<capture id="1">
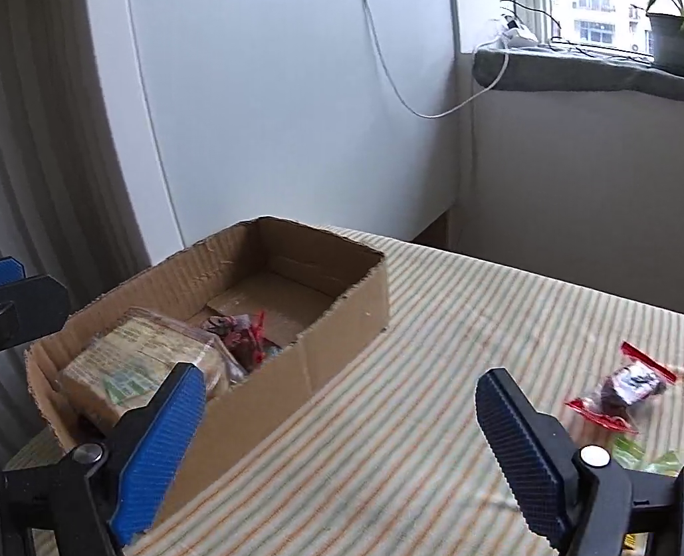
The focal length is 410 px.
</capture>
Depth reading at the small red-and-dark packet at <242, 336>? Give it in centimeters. 29.1 centimeters
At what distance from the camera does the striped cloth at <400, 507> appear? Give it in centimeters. 19.3 centimeters
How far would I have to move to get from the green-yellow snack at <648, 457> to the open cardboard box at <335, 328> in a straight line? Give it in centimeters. 22.4 centimeters
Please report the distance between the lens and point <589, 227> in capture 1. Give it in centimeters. 65.3 centimeters
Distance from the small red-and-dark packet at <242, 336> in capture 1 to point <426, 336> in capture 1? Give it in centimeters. 13.9 centimeters
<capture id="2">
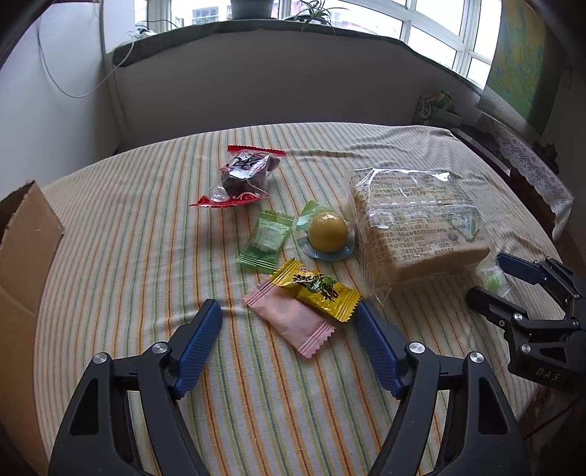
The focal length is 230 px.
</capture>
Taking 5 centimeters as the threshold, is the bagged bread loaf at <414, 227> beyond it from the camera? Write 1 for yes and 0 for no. 1
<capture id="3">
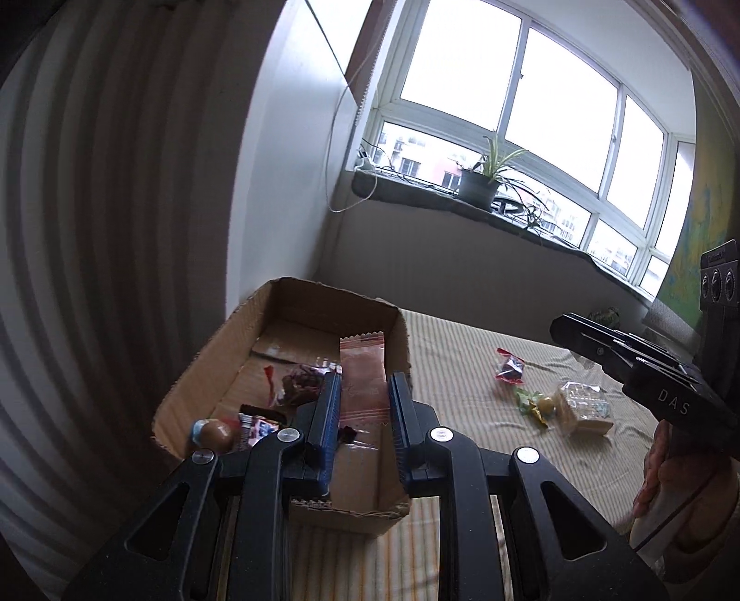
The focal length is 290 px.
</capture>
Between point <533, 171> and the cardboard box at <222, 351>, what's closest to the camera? the cardboard box at <222, 351>
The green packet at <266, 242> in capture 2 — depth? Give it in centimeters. 14.3 centimeters
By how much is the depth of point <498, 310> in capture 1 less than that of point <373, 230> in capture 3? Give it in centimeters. 49.4 centimeters
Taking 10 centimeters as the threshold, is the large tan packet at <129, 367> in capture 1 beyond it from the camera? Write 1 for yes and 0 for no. 1
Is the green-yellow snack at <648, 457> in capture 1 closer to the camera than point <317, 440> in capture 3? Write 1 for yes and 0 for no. 0
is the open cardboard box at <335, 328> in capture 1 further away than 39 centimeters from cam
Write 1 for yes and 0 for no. 0
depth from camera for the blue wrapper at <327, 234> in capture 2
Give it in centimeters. 13.5 centimeters
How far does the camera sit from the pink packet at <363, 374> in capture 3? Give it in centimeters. 11.1 centimeters
